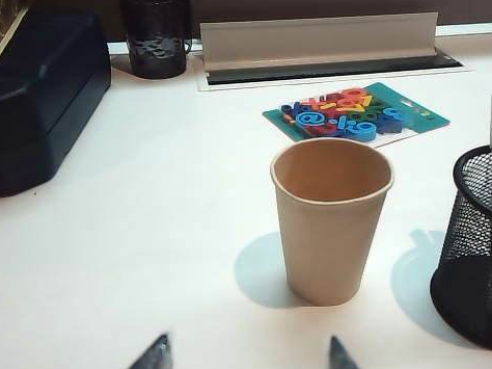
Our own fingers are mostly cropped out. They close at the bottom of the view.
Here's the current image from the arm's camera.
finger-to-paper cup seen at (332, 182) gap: 23.6cm
